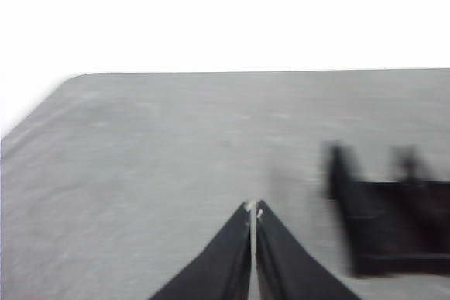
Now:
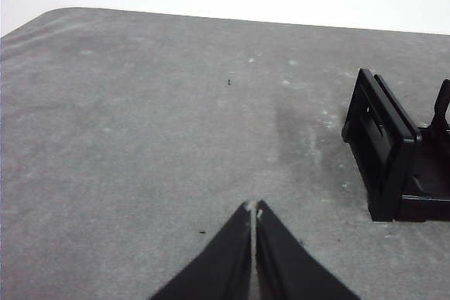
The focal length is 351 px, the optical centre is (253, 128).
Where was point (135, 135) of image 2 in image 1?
[148, 208]
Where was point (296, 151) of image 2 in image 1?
[286, 212]
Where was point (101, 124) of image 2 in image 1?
[120, 199]
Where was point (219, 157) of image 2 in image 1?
[220, 225]
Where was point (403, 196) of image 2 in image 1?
[373, 257]
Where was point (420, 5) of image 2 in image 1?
[399, 47]
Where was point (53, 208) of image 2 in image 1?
[86, 286]
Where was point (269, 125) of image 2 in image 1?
[263, 187]
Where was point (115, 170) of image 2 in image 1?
[134, 246]
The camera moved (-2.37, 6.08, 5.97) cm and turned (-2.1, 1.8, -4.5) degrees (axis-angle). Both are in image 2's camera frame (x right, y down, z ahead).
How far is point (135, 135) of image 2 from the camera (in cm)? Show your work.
In image 1: (148, 208)
Lens distortion: small
With the camera's turn undone = (148, 208) rotated by (2.1, -1.8, 4.5) degrees = (131, 186)
Shift in y = 186 - 135 = 51 px
Pixels from centre = 186 - 128 = 58 px
Depth = (focal length * move down - pixels from centre * move ahead) / shift = (351 * 6.08 - 58 * 5.97) / 51 = (2134.08 - 346.26) / 51 = 1787.82 / 51 = 35.1 cm
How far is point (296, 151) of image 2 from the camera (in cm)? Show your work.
In image 1: (286, 212)
Lens distortion: small
With the camera's turn undone = (286, 212) rotated by (2.1, -1.8, 4.5) degrees = (269, 200)
Shift in y = 200 - 151 = 49 px
Pixels from centre = 200 - 128 = 72 px
Depth = (focal length * move down - pixels from centre * move ahead) / shift = (351 * 6.08 - 72 * 5.97) / 49 = (2134.08 - 429.84) / 49 = 1704.24 / 49 = 34.8 cm
